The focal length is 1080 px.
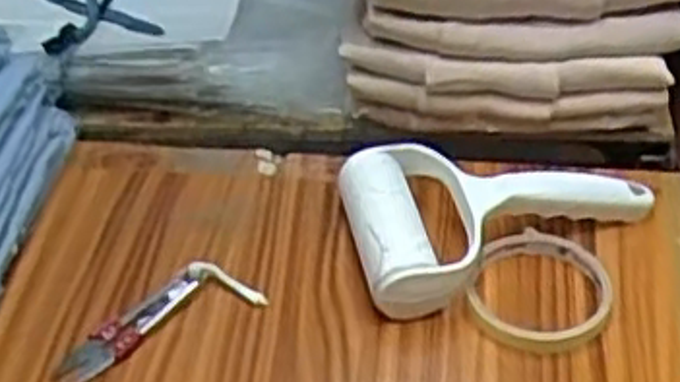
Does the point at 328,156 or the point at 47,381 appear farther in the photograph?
the point at 328,156

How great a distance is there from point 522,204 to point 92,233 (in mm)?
272

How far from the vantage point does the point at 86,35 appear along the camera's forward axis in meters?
0.779

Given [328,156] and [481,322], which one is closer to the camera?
[481,322]

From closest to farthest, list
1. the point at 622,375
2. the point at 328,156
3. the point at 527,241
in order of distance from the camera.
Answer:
the point at 622,375 → the point at 527,241 → the point at 328,156

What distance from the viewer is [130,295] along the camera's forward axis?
640 millimetres

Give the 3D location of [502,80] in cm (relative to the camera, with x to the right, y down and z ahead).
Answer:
(10.4, -7.1, 68.6)

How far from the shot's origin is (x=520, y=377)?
592 millimetres

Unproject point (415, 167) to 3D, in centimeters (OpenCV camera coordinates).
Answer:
(4.9, -1.5, 69.3)

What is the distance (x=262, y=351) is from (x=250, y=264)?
6.7 cm

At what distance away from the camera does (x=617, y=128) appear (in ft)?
2.342

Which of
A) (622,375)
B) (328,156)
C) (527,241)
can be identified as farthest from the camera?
(328,156)

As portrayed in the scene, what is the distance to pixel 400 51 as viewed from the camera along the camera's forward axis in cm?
68.6

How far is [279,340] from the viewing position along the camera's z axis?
0.623 metres

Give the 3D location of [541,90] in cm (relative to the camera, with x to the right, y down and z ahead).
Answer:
(13.0, -6.5, 69.1)

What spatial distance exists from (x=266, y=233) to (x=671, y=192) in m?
0.267

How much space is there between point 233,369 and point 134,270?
0.097 m

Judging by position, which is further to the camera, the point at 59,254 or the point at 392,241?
the point at 59,254

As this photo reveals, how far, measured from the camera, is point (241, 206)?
70.3 centimetres

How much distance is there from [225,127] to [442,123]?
149mm

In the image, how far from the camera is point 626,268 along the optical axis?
64.8cm

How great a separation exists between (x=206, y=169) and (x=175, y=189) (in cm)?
2.5

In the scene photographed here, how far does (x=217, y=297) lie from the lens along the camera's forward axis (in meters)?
0.638
